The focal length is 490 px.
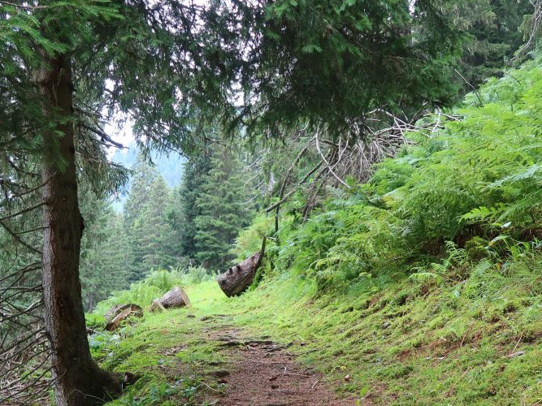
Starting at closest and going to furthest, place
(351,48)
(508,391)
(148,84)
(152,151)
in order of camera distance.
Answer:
(508,391), (351,48), (148,84), (152,151)

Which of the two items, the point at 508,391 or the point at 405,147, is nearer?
the point at 508,391

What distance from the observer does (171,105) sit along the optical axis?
4.79m

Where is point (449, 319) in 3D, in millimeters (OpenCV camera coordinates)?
(1492, 972, 4046)

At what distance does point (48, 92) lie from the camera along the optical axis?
14.2 ft

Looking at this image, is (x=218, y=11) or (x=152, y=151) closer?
(x=218, y=11)

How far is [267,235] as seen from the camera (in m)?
10.9

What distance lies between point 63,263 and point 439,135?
5.10m

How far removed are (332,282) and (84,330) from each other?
11.7 feet

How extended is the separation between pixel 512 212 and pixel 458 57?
1.62 metres

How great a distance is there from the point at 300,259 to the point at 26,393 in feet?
14.6

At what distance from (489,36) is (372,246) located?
1889 cm

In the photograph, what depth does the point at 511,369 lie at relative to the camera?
2.91 metres

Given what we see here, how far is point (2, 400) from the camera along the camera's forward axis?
4.68m

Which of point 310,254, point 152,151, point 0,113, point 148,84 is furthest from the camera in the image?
point 310,254

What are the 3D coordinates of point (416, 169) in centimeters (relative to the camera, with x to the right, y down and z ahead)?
(199, -46, 662)

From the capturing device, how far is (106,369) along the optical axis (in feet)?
18.1

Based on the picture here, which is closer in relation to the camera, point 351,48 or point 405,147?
point 351,48

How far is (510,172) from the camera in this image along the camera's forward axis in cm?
435

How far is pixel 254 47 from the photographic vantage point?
459 cm

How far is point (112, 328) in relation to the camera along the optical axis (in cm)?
957

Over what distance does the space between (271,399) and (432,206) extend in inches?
102

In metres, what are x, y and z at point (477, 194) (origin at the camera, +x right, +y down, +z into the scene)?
(2.01, -0.08, 4.72)
